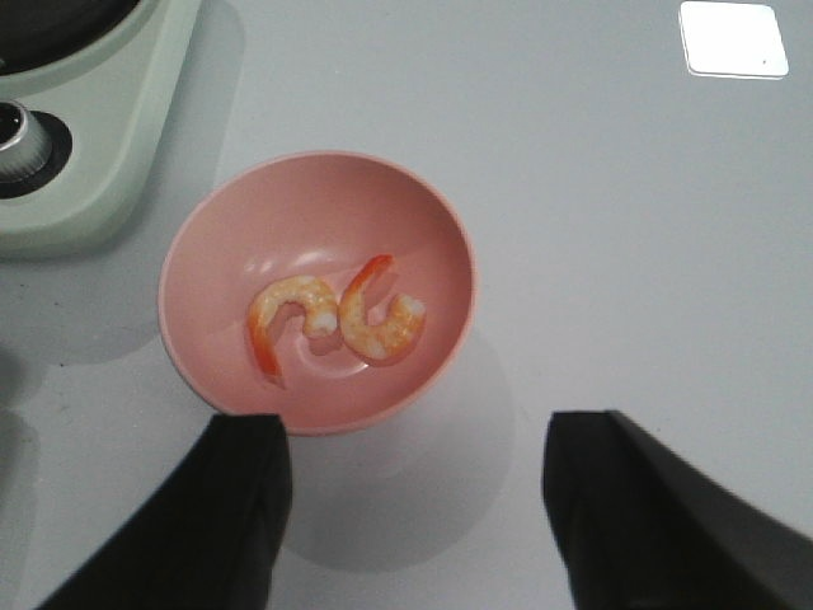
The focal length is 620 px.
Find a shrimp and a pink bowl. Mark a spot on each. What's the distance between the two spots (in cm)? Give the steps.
Shrimp: at (379, 342), depth ≈ 30.2 cm
Pink bowl: at (309, 212), depth ≈ 31.2 cm
Offset across the image ≈ 7.3 cm
Depth offset = 31.2 − 30.2 = 1.0 cm
Total distance = √(offset across the image² + depth offset²) = √(7.3² + 1.0²) = 7.4 cm
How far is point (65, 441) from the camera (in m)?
0.298
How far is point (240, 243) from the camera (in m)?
0.302
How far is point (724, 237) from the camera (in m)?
0.347
